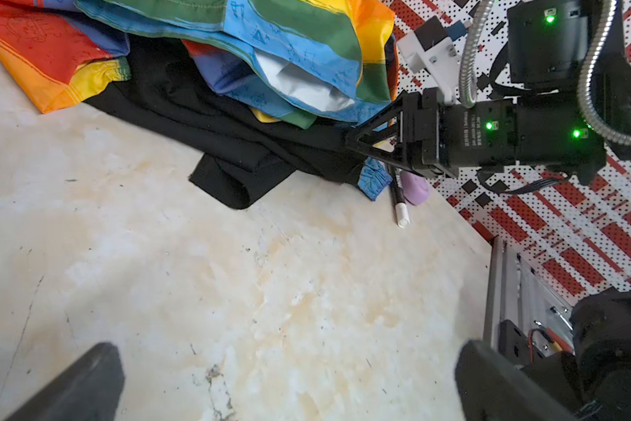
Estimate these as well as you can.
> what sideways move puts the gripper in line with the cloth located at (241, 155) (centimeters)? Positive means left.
+4.2
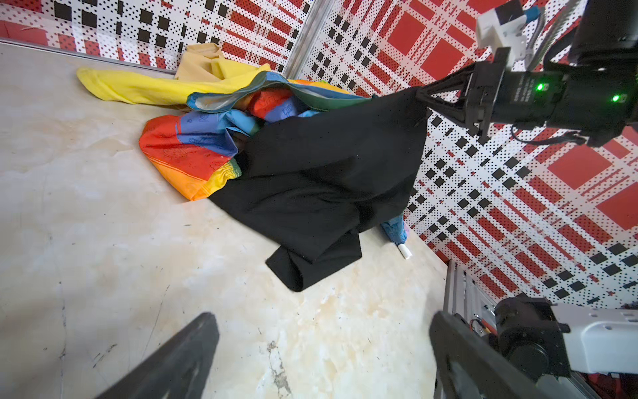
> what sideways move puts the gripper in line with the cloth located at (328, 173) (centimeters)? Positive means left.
-1.2
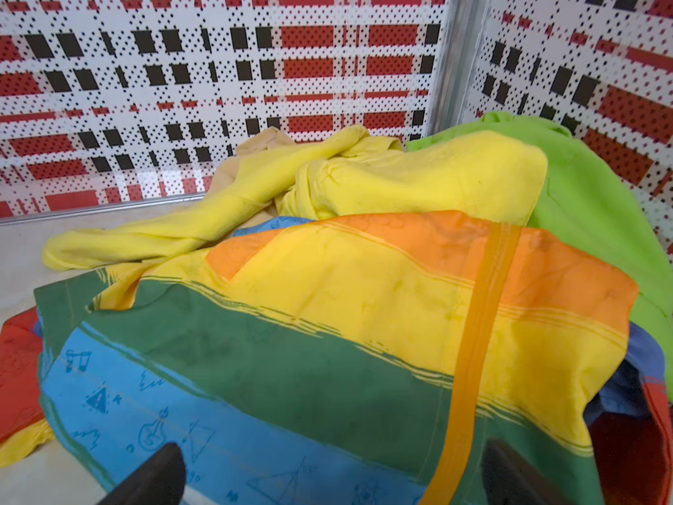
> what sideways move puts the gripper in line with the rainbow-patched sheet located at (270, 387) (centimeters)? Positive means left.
+3.4
